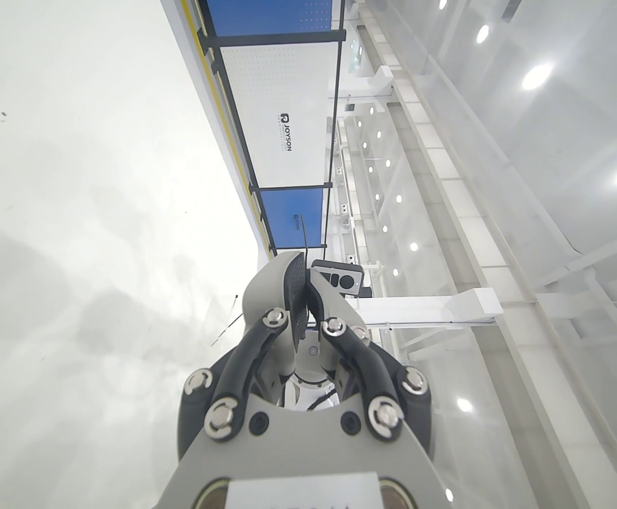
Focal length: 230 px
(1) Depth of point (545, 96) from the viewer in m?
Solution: 2.54 m
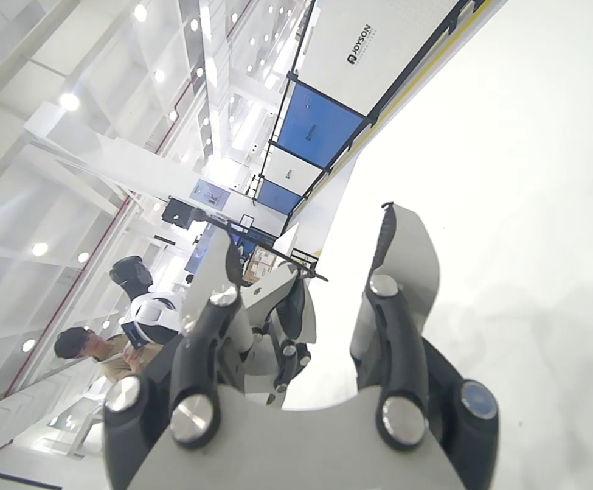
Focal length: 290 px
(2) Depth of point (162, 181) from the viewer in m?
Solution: 4.63 m
